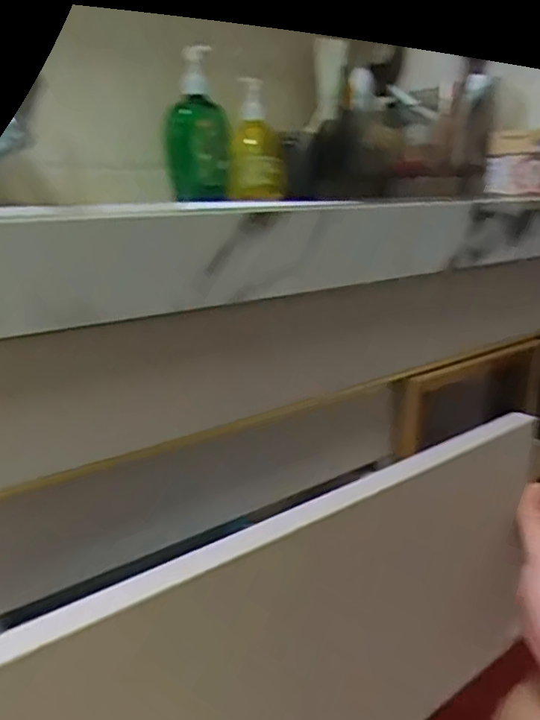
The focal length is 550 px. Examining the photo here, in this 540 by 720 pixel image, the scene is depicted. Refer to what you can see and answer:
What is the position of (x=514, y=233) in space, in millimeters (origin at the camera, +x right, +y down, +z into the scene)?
(210, -109, 476)

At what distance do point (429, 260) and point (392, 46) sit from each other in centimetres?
68.5

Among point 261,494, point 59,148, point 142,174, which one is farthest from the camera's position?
point 142,174

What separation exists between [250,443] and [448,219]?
22.8cm

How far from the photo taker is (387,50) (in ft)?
3.222

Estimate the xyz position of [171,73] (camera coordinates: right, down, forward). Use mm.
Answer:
(-123, -360, 696)

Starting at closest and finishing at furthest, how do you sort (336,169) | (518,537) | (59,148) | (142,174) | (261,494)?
(518,537) < (261,494) < (59,148) < (142,174) < (336,169)

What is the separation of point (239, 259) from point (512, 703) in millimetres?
414

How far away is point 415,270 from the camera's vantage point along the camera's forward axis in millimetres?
502

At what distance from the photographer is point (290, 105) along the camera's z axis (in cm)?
100.8

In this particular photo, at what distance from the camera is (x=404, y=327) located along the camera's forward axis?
496 mm

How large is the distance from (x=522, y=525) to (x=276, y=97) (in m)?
0.912

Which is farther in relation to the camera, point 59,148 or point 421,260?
point 59,148

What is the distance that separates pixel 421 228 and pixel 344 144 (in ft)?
1.602

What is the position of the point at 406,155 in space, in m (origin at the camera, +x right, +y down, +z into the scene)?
(0.211, -0.316, 0.856)

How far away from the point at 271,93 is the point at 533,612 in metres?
0.977

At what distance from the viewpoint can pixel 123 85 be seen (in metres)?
0.675

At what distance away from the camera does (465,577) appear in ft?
1.148

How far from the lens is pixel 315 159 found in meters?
0.976

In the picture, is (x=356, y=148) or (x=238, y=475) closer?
(x=238, y=475)

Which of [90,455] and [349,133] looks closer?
[90,455]

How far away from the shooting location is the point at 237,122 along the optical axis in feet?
2.814

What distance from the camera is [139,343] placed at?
30.9cm
